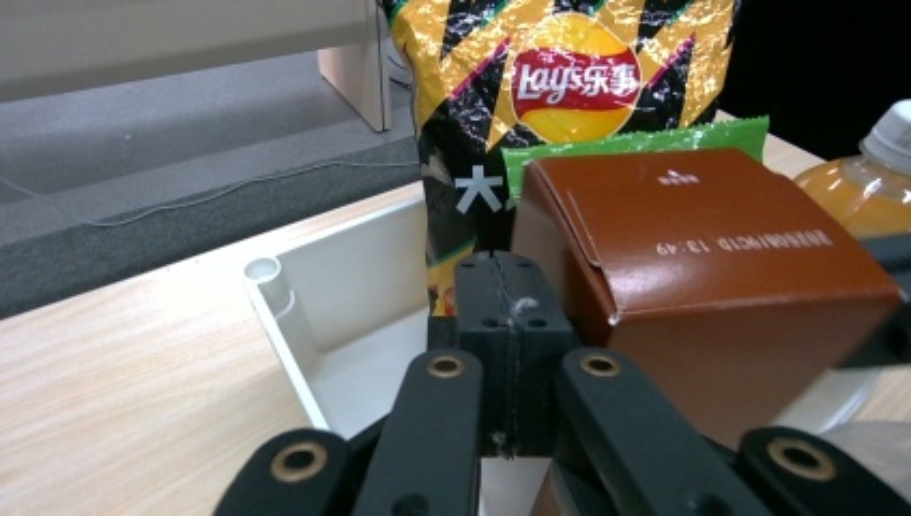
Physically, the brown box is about 6.8 cm in length.
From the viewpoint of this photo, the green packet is 20.1 cm away.
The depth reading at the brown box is 8.5 cm.
